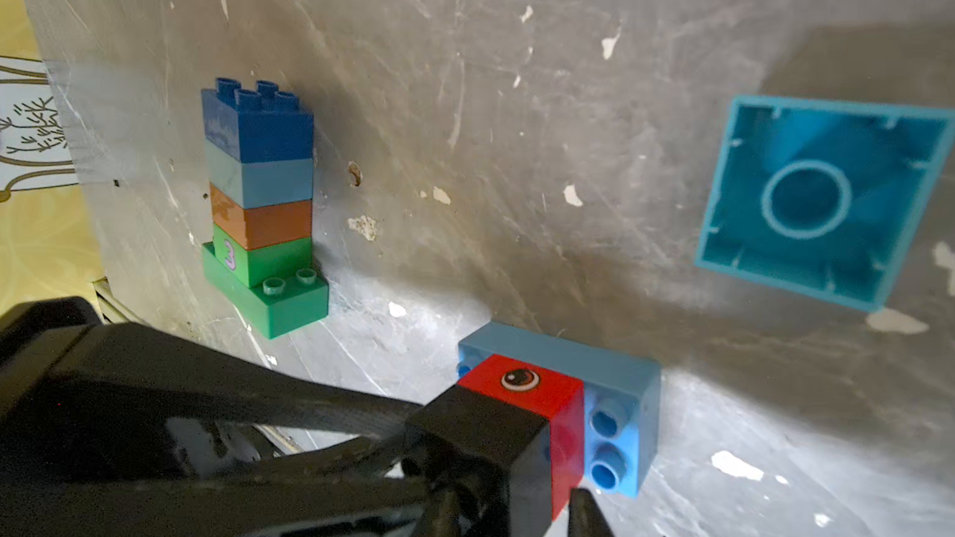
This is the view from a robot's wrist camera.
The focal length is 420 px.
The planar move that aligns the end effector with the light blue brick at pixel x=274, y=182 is 10.3 centimeters to the left and 3.9 centimeters up.
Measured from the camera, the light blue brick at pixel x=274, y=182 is 18.5 centimeters away.
